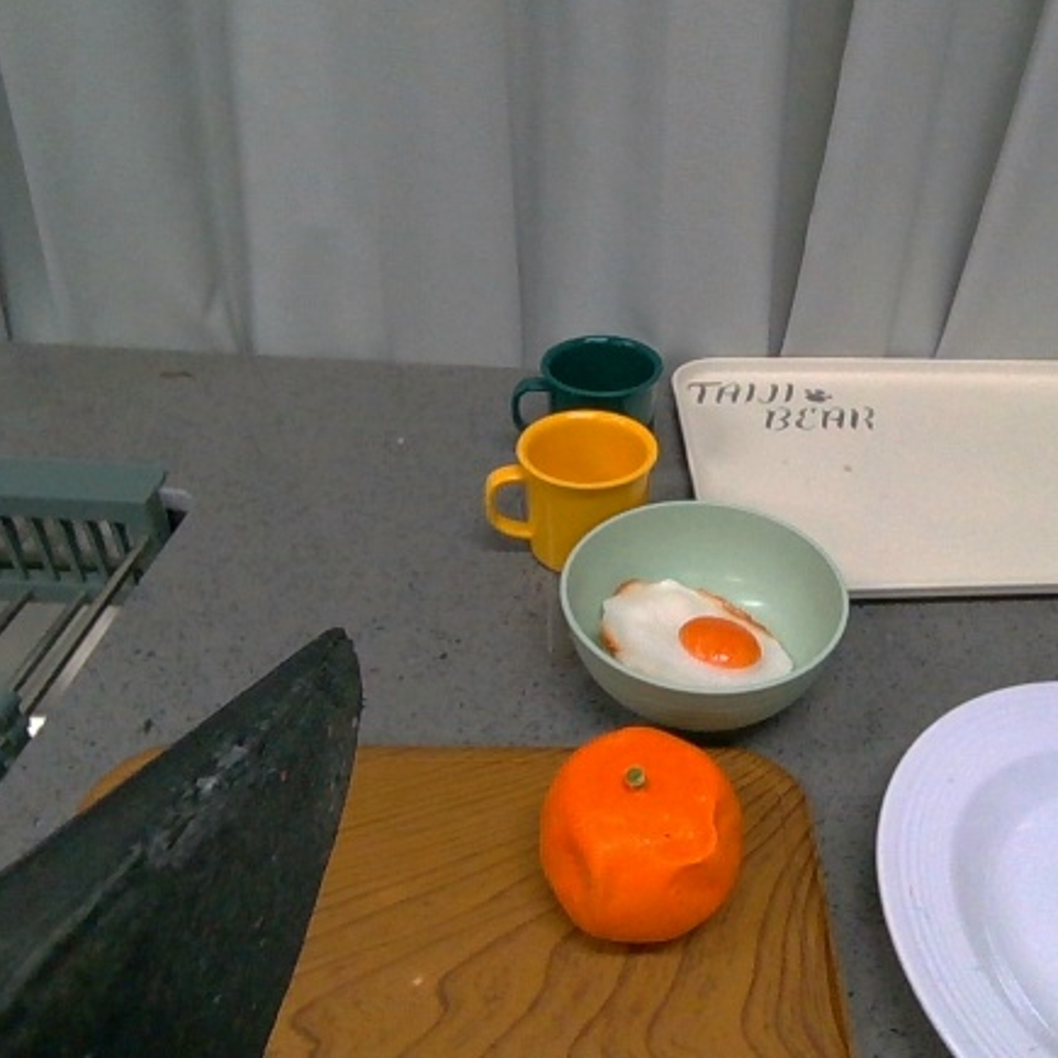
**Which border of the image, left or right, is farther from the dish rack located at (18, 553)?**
right

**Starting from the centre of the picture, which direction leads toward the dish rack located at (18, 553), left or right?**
left

